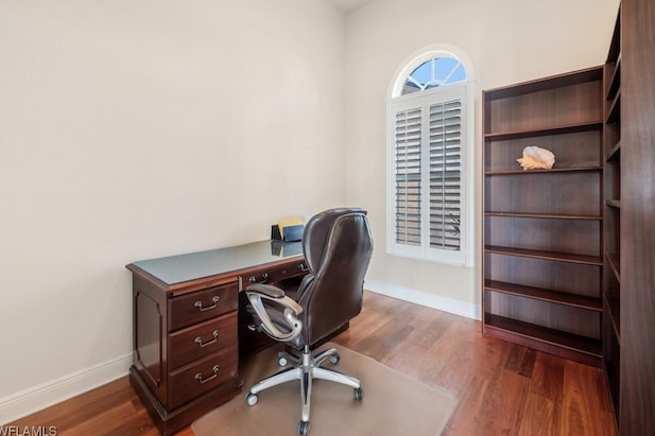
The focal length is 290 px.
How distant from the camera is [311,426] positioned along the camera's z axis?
143cm

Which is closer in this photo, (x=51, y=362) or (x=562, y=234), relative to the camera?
(x=51, y=362)

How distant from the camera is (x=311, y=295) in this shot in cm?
139

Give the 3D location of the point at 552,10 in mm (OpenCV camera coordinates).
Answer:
(1730, -1601, 2221)

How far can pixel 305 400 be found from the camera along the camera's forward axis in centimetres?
145

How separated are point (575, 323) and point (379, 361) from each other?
1530 millimetres

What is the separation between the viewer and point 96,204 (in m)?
1.69

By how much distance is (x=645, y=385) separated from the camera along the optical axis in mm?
1188

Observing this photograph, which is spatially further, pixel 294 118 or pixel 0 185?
pixel 294 118

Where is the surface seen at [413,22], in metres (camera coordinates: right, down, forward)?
(0.89, -2.02, 2.97)

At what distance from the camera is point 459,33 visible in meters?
2.68

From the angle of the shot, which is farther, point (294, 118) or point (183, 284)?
point (294, 118)

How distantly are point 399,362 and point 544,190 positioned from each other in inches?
68.5

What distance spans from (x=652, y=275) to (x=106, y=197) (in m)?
2.76

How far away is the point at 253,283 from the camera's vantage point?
1684mm

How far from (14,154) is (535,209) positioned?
11.1ft

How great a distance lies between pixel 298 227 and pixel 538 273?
202 centimetres

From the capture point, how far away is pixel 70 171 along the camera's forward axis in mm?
1603

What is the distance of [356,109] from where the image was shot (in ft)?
11.6

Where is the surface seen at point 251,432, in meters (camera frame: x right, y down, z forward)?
(-0.38, 1.06, 1.40)

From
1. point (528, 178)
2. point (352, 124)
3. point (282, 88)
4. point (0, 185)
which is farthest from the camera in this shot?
point (352, 124)

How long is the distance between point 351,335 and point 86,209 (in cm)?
206

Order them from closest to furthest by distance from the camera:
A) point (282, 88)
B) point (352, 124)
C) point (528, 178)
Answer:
point (528, 178)
point (282, 88)
point (352, 124)
